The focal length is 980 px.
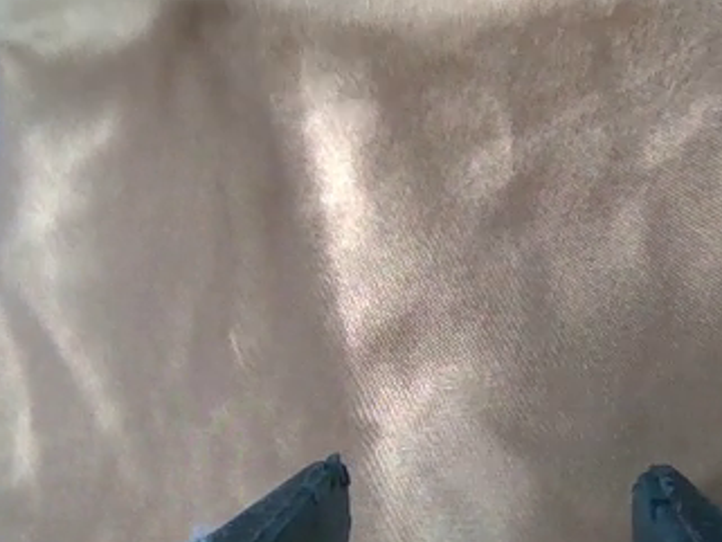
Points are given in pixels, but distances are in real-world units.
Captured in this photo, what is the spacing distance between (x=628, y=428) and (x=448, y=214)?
0.05m

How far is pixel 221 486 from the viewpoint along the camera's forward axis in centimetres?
22.1

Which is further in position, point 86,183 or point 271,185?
point 86,183

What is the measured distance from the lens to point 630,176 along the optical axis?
0.14 meters

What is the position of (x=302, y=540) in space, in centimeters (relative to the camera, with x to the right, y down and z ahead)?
(-0.7, 3.3, 12.0)

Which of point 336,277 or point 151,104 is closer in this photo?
point 336,277

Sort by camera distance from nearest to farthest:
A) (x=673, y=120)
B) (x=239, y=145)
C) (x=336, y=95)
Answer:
(x=673, y=120) < (x=336, y=95) < (x=239, y=145)

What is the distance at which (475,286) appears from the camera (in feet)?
0.55

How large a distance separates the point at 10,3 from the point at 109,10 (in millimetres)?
21

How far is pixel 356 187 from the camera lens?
0.599 feet

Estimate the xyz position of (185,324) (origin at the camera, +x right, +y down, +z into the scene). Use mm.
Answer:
(-37, 12, 223)

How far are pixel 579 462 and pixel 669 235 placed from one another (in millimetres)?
41

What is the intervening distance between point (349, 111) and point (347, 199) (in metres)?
0.02

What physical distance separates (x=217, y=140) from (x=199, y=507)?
0.270 ft

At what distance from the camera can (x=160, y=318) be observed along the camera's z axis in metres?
0.23

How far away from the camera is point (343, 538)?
147mm

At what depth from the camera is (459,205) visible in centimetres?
16.7

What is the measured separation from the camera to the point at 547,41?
0.15 metres

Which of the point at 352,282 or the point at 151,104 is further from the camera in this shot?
the point at 151,104

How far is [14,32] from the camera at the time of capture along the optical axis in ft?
0.78

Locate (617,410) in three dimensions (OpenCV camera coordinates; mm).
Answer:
(41, 22, 151)

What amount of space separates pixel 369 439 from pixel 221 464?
47 mm

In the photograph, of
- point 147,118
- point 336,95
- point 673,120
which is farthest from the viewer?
point 147,118
